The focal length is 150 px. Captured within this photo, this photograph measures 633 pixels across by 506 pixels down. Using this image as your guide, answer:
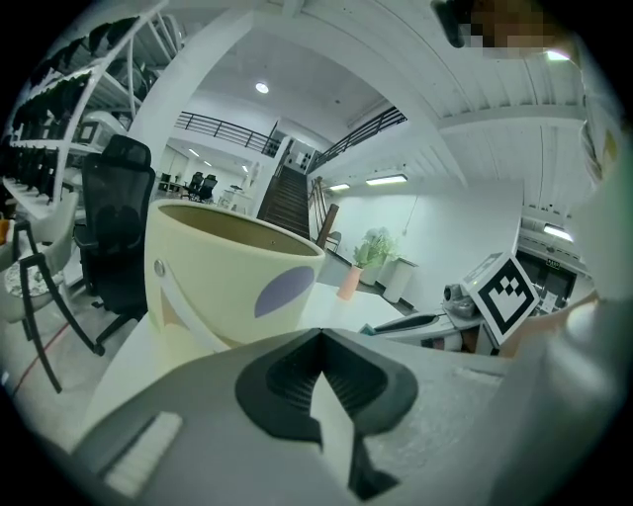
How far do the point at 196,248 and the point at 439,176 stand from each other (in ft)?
11.667

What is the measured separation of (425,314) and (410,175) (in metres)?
3.620

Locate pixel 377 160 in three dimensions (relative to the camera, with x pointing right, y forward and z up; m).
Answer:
(1.203, 2.628, 1.928)

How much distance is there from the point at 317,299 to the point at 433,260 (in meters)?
2.507

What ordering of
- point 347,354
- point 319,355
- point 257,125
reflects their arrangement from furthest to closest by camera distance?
point 257,125, point 319,355, point 347,354

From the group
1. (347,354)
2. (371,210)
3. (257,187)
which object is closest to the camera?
(347,354)

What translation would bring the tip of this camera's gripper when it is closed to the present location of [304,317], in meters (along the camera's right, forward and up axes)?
(-0.041, 0.225, -0.095)

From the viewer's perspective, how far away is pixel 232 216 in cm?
20.1

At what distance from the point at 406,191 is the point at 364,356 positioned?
3.674 metres

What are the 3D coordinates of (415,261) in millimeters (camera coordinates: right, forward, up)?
(1728, 2369, -114)

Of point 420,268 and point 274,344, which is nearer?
point 274,344

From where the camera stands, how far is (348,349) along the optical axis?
0.236 feet

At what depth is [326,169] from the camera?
3.853 meters

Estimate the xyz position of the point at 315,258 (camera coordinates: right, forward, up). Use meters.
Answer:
(-0.002, 0.111, -0.003)

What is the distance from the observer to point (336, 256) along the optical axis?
14.230 ft

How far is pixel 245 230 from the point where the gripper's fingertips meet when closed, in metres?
0.185

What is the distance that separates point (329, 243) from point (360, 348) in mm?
4432

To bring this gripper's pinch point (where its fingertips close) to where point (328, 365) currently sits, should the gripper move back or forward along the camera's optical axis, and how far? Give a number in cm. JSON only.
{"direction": "back", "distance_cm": 2.1}

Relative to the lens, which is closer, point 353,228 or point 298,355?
point 298,355

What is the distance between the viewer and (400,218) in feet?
9.395

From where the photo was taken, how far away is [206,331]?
0.070m

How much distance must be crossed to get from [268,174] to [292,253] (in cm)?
298.8

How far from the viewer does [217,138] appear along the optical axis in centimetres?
380.9

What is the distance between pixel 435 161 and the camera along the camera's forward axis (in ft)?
6.334

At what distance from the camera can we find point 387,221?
3138mm

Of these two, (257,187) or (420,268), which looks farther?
(257,187)

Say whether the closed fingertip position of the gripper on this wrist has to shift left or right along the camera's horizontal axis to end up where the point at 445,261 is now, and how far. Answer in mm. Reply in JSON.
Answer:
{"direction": "right", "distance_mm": 1983}
